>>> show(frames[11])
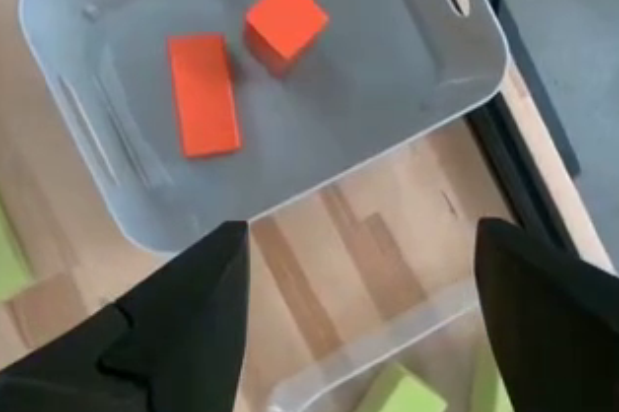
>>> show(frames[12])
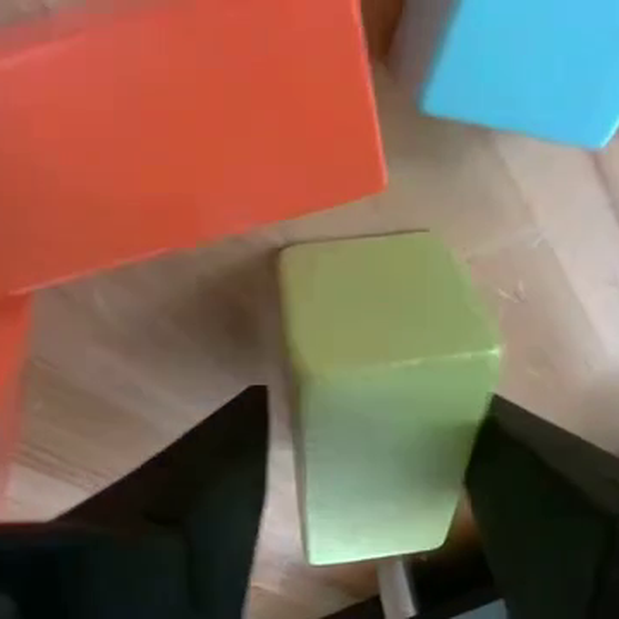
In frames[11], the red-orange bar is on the left.
